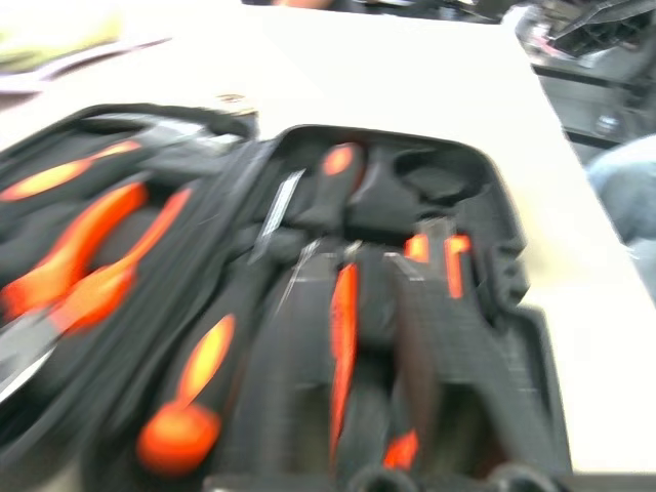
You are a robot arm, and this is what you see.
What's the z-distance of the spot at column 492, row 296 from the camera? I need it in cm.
16.7 cm from the camera.
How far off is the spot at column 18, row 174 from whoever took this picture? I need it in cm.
Roughly 21.7 cm from the viewpoint.
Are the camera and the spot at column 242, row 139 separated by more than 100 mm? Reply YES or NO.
YES
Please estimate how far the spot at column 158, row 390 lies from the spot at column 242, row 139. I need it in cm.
Approximately 17.3 cm.
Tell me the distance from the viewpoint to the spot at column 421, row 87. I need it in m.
The spot at column 421, row 87 sits about 0.403 m away.
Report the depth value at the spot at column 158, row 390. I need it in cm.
13.5 cm or so.
